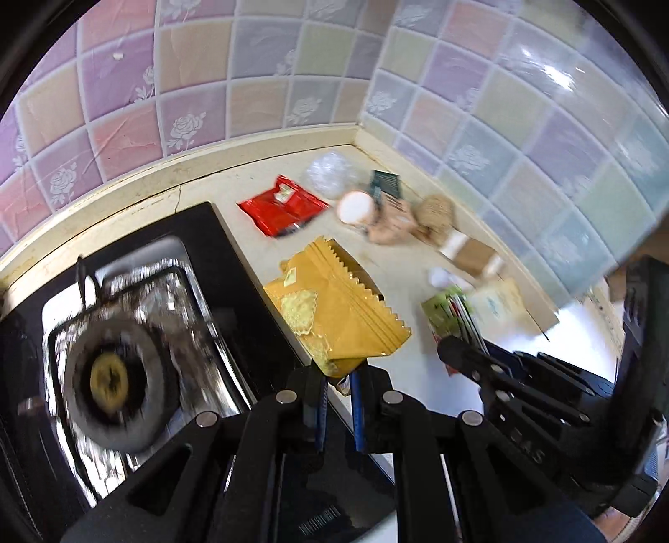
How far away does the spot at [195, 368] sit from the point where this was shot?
18.4 cm

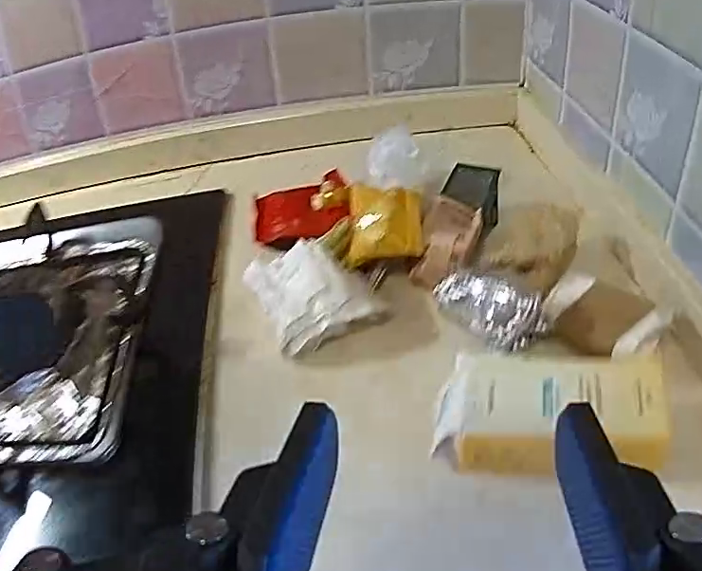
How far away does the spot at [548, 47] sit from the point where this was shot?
51.0 cm

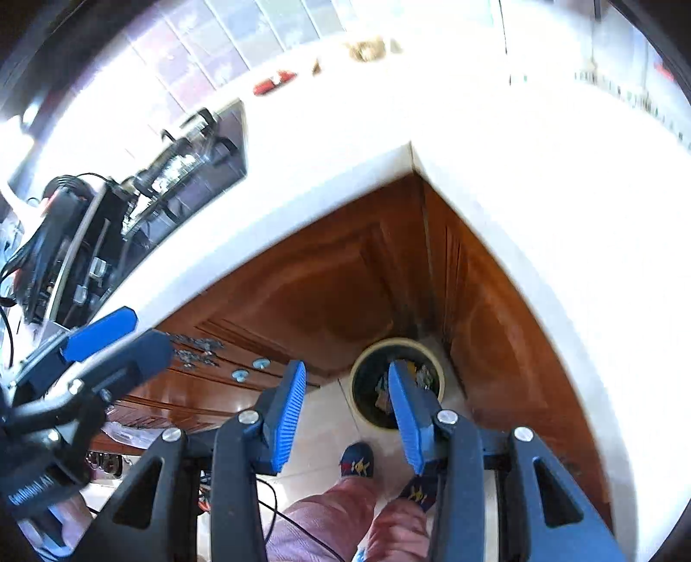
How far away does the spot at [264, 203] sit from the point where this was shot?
21.8 cm

